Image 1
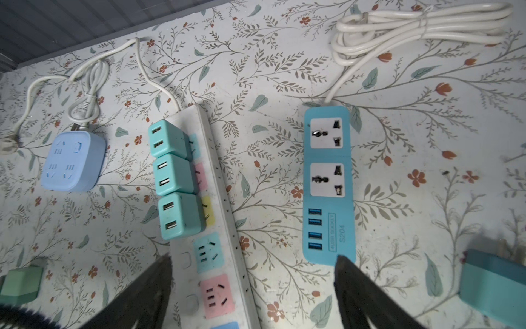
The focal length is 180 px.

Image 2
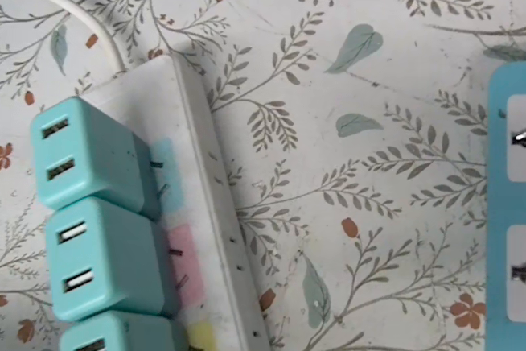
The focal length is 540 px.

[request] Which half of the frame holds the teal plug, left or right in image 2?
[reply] Left.
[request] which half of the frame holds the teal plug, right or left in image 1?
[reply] Left.
